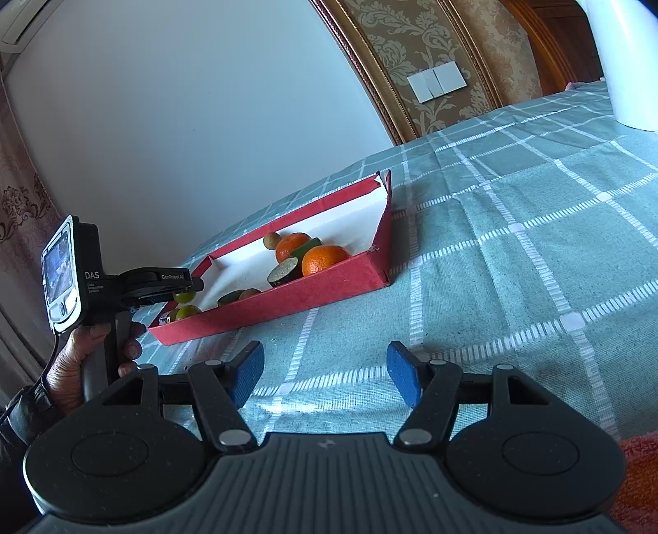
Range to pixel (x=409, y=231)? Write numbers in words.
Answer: Twenty-nine centimetres
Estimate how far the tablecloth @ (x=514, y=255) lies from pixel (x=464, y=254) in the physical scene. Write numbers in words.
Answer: Four centimetres
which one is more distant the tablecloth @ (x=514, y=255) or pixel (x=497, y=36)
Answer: Pixel (x=497, y=36)
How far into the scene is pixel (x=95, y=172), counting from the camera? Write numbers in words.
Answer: Eighty-nine centimetres
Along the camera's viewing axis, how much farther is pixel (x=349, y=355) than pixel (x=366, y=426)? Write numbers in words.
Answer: Five centimetres
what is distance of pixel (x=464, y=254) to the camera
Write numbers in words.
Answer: Twenty-one centimetres
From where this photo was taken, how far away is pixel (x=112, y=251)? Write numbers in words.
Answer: One hundred two centimetres
